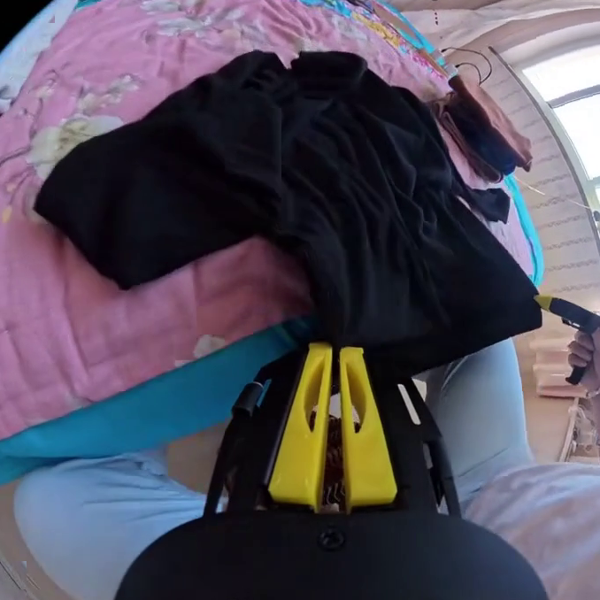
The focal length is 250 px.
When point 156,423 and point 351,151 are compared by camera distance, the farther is point 351,151.
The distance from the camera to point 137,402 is 16.7cm.
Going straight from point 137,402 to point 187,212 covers 15.3cm.
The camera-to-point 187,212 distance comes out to 19.1cm.
